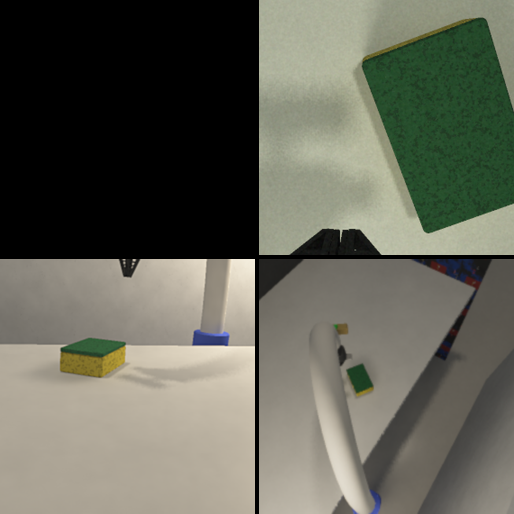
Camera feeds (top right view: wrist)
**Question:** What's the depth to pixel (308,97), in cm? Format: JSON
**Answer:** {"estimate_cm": 24.7}

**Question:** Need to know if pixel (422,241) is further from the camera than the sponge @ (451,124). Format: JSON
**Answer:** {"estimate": true}

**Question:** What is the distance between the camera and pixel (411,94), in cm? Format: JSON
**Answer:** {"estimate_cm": 21.2}

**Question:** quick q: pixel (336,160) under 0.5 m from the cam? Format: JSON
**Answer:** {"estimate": true}

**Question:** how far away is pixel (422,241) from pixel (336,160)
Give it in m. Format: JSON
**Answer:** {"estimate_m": 0.084}

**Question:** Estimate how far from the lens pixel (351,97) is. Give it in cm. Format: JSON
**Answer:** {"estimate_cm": 24.9}

